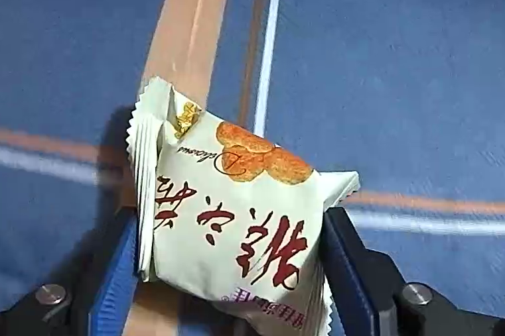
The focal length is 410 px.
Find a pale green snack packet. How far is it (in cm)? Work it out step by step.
Pixel: (237, 221)
Edge pixels: (197, 297), (272, 143)
Size in pixels = sqrt((272 - 197)**2 + (297 - 143)**2) = 171 px
True size ~ 4.7 cm
Distance = focal length * true size / size in pixels = 410 * 4.7 / 171 = 11.3 cm
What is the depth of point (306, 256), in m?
0.10
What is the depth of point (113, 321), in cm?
8.3
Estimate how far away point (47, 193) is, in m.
0.14
